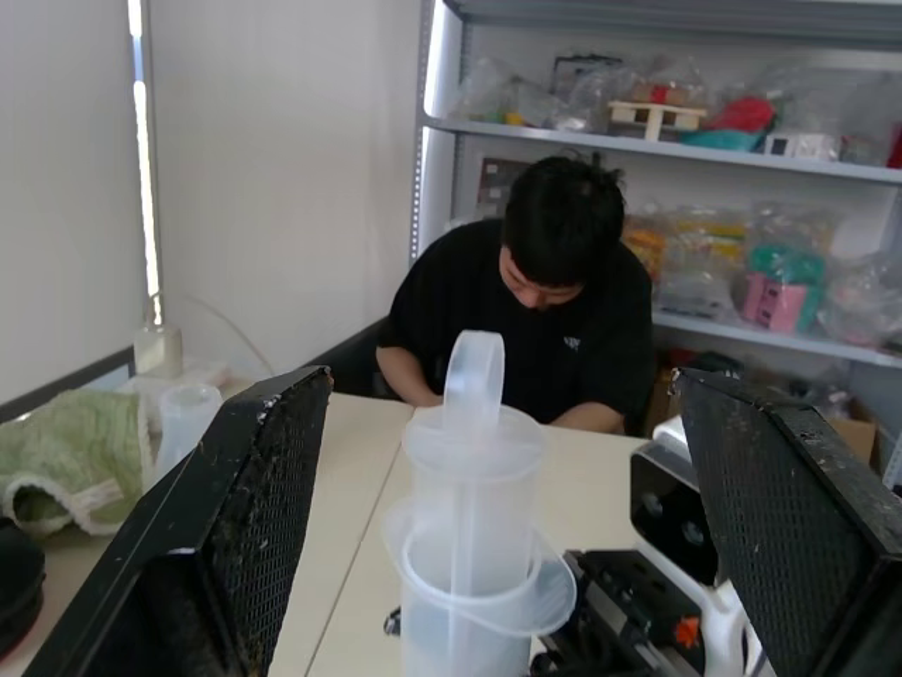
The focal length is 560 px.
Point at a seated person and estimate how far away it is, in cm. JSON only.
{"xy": [564, 312], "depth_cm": 97.4}
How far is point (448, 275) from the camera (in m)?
1.00
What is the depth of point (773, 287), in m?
1.55
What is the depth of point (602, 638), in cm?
19.9
